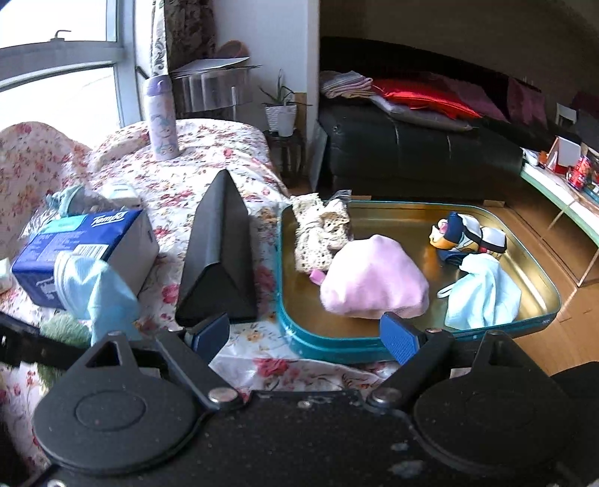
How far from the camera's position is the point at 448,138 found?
3.082 feet

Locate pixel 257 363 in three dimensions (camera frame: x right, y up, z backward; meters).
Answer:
(-0.029, -0.070, -0.158)

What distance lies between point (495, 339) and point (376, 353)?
0.103m

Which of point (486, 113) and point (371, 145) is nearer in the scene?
point (371, 145)

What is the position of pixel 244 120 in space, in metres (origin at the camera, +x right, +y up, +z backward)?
(-0.275, 0.569, -1.145)

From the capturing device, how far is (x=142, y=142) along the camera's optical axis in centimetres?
60.3

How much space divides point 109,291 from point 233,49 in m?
1.225

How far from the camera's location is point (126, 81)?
3.268 feet

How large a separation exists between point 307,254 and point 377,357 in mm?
113

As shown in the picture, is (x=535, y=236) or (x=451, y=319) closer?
(x=451, y=319)

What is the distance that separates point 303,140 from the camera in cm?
117.3

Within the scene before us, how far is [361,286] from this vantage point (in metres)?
0.193

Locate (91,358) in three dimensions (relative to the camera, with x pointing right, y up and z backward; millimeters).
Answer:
(-70, -36, -66)

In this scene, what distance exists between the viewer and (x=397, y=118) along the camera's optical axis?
3.058ft

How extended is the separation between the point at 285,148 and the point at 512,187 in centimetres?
112.2

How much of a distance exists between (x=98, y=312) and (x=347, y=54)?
7.605 ft

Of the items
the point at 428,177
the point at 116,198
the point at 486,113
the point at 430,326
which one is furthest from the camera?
the point at 486,113

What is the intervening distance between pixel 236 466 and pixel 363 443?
2.5 cm

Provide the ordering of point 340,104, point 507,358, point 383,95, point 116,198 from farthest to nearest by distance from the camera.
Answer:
point 340,104
point 383,95
point 116,198
point 507,358

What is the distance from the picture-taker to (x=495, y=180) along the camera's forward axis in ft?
3.437

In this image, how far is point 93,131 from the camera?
1.092 metres

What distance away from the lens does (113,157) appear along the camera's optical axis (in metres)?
0.540

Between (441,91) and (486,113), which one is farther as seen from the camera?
(486,113)
